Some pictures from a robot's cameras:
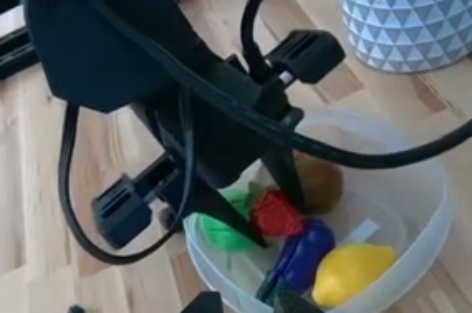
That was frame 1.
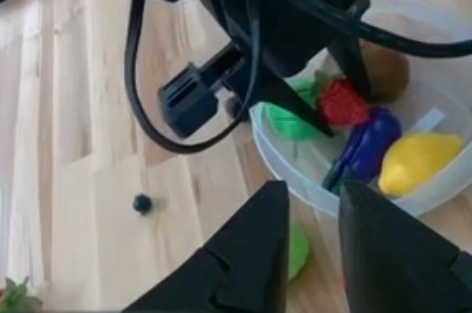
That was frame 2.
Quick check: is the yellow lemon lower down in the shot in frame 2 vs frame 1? No.
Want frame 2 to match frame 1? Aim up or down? Up.
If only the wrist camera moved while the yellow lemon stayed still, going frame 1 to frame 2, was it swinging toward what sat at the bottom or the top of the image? The bottom.
